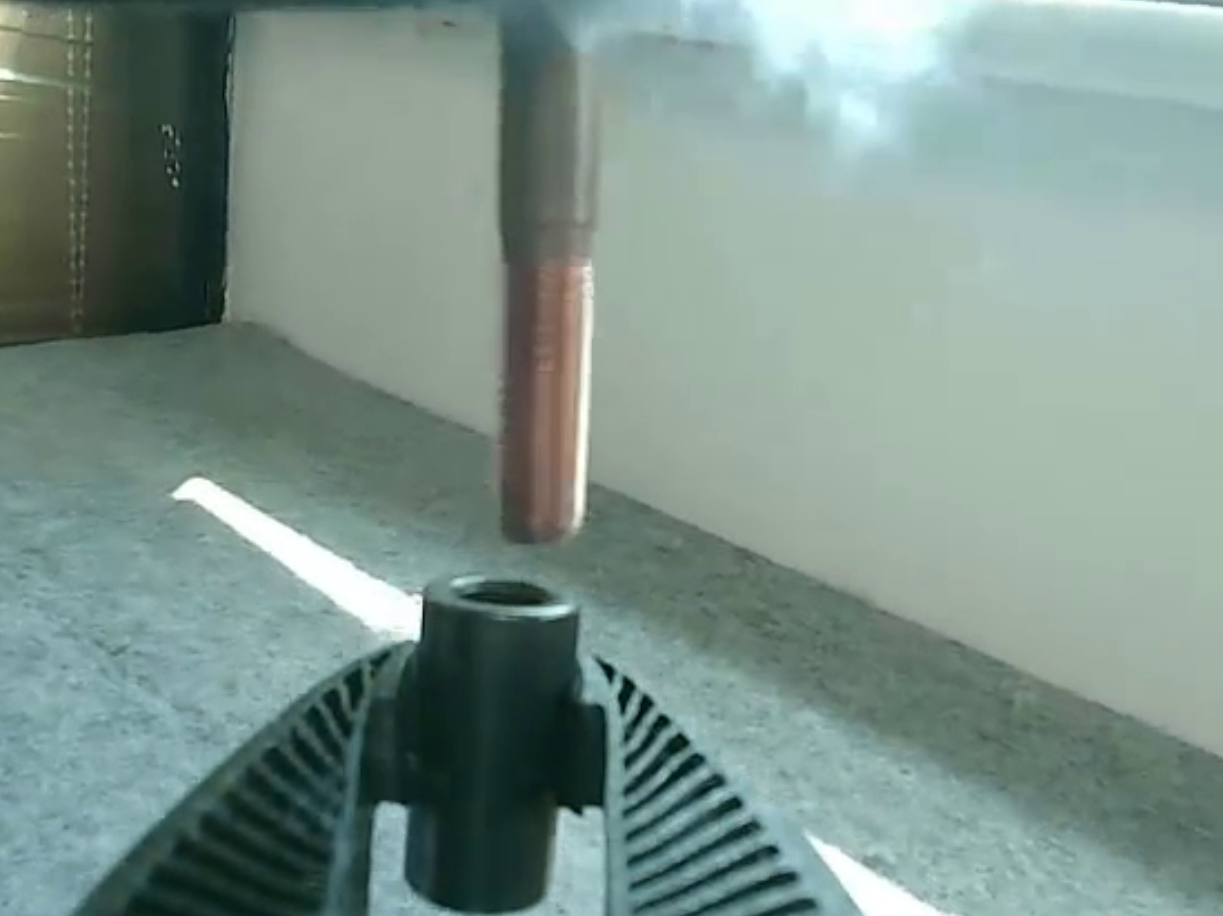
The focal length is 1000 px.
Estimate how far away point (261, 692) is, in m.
0.361
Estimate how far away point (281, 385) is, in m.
0.663
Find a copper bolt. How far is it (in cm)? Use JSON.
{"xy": [548, 92], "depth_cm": 10.3}
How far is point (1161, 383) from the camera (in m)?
0.401
